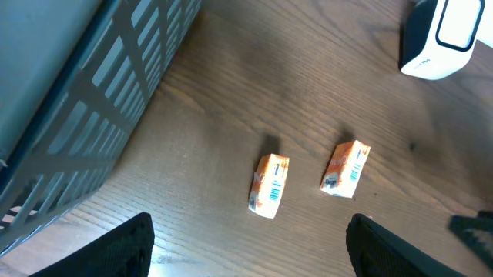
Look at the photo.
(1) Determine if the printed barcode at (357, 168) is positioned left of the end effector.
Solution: No.
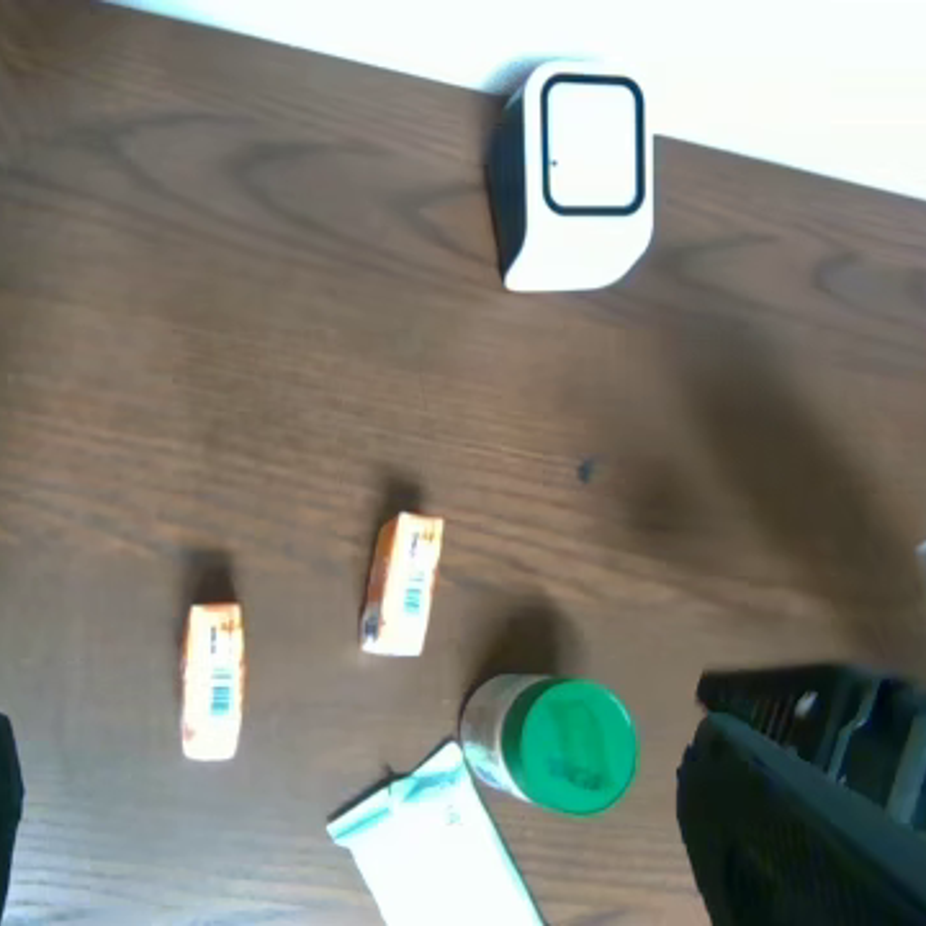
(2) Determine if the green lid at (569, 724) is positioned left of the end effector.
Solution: No.
